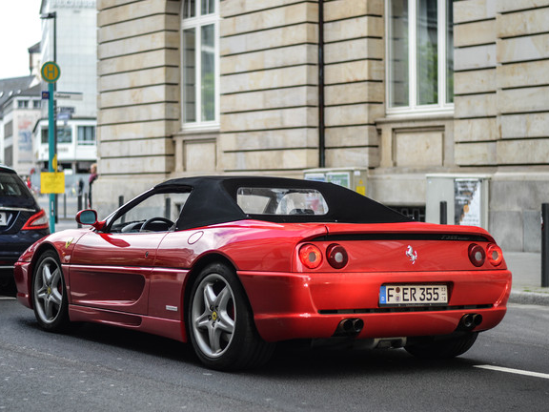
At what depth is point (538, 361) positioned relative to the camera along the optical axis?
22.4ft

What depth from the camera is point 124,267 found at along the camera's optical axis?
708cm

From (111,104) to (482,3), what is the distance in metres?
11.0

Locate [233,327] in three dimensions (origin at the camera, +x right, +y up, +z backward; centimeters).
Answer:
(-24, -71, -604)

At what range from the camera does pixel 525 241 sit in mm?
16542

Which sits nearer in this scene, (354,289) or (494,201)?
(354,289)

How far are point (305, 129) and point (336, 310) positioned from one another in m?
14.7

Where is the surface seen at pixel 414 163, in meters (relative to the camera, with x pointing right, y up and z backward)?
(2.54, 0.77, -18.80)

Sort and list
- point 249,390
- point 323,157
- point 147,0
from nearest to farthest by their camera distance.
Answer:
point 249,390 → point 323,157 → point 147,0

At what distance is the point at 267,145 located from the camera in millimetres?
21296

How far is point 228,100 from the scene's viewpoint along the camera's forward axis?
22.2m

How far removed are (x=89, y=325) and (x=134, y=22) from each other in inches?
669

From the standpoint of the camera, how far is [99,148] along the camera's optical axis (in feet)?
85.4

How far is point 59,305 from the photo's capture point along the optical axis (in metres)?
7.98

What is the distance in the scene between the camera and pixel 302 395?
5.51 meters

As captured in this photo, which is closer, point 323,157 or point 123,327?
point 123,327

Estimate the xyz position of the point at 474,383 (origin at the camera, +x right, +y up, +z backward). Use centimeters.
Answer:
(114, -101, -588)

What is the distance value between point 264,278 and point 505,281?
160cm

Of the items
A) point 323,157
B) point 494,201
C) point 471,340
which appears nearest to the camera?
point 471,340

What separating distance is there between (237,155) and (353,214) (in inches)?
589

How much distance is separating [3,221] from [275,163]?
10.7m

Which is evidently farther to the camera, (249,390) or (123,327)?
(123,327)

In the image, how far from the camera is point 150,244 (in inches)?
271
